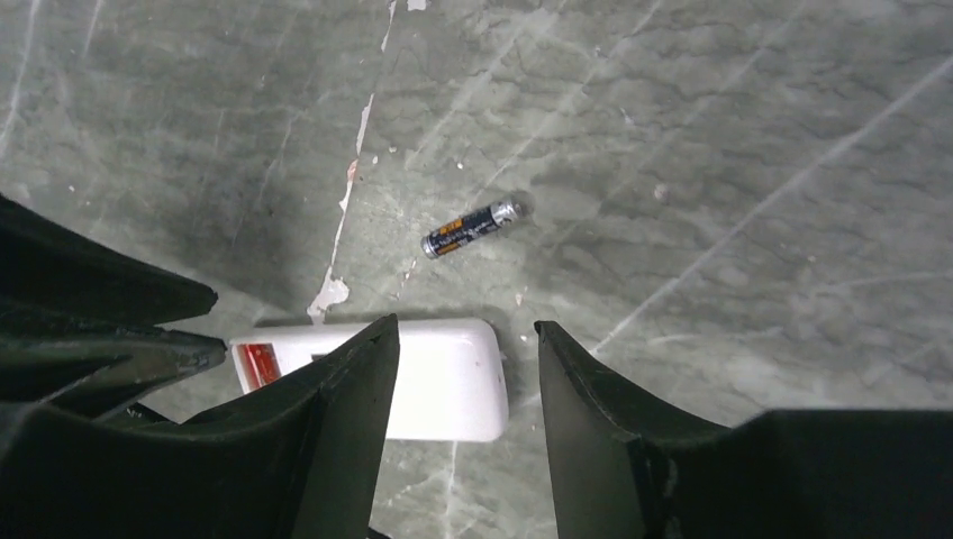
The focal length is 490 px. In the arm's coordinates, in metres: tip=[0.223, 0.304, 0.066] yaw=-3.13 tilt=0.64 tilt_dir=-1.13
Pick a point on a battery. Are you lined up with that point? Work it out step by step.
Battery: pixel (491, 218)
Going straight down, the gripper lands at: (511, 275)
Offset right in the image: about -0.005 m
Offset up in the image: about 0.025 m
Image right, in the arm's axes = (cos(yaw), sin(yaw)) = (cos(-3.13), sin(-3.13)) = (-1.000, -0.012)
Image up, in the arm's axes = (-sin(yaw), cos(yaw)) = (0.012, -1.000)
Move = offset right * image right + offset up * image up = -0.005 * (-1.000, -0.012) + 0.025 * (0.012, -1.000) = (0.005, -0.025) m
Target = tip + move = (0.223, 0.304) + (0.005, -0.025) = (0.228, 0.279) m
Distance to move = sqrt(0.005^2 + (-0.025)^2) = 0.025 m
Lined up (within 0.02 m)? 0.025 >= 0.02, so no
